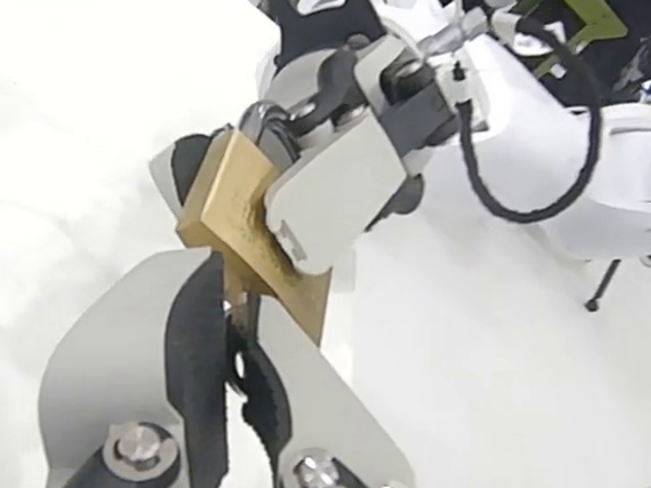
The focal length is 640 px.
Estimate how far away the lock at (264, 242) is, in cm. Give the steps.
True size ≈ 4.3 cm
Opposite edges: (199, 169), (325, 311)
Apparent size = √((325 - 199)² + (311 - 169)²) = 190 px
Depth = focal length · true size / apparent size = 640 · 4.3 / 190 = 14.5 cm
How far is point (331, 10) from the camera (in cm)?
23.7
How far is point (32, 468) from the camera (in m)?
0.26
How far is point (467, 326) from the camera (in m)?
2.09
